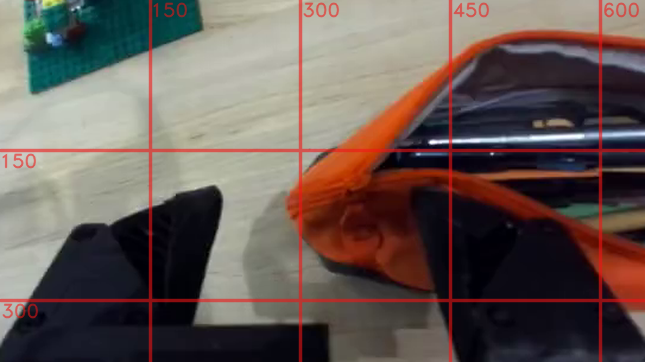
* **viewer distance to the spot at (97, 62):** 34.5 centimeters
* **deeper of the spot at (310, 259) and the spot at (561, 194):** the spot at (310, 259)
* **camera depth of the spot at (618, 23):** 26.0 centimeters
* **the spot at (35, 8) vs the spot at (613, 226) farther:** the spot at (35, 8)
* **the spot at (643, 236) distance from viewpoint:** 21.4 centimeters
